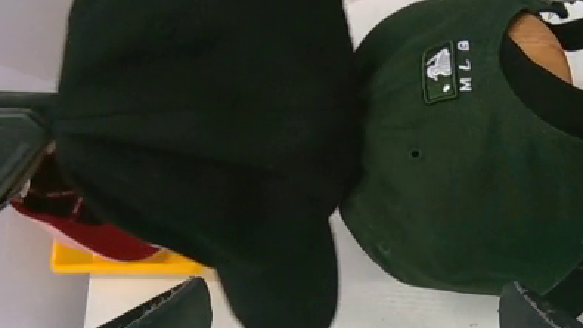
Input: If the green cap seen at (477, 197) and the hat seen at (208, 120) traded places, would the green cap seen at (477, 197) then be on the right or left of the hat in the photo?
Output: left
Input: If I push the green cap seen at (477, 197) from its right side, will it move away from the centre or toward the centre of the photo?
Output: toward the centre
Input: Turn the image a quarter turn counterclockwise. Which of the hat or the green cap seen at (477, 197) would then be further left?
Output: the hat
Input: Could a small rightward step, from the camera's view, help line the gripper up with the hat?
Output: no
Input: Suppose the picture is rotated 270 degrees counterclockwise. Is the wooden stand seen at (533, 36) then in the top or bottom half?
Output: bottom
